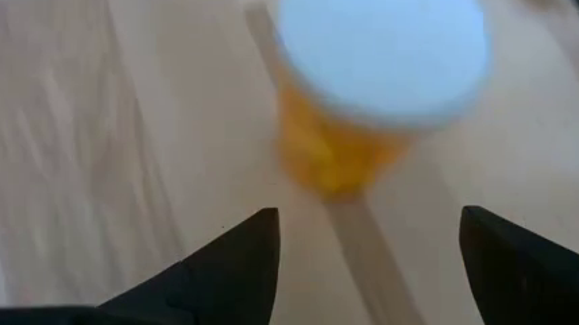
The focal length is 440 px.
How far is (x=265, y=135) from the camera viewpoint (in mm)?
156

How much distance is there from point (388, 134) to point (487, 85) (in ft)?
0.323

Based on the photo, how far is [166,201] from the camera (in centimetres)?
14.6

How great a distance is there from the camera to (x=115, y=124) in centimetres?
15.1

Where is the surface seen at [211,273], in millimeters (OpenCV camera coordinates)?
(-12, 18, 73)

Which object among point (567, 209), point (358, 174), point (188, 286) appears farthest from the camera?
point (567, 209)

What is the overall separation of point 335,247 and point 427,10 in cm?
8.1

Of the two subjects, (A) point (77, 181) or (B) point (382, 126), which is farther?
(A) point (77, 181)

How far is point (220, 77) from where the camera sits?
16.1 cm

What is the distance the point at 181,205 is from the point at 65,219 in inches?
1.33

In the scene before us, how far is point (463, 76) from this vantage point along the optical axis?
0.096m

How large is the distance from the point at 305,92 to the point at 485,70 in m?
0.043

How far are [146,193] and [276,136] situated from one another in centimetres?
4.6

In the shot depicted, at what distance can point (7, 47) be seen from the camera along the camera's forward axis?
0.514 feet

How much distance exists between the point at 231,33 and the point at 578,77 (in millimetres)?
150

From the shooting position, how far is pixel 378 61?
9.5 centimetres

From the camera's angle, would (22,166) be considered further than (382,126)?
Yes

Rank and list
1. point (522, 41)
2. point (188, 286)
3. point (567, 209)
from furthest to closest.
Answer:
point (522, 41), point (567, 209), point (188, 286)

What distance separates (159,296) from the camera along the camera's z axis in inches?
2.61

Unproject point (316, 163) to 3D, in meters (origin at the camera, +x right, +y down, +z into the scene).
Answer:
(0.009, 0.000, 0.135)

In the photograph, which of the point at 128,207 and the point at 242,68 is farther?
the point at 242,68

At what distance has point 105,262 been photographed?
13.8 centimetres

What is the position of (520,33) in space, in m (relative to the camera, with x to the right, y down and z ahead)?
(0.103, -0.058, 0.183)
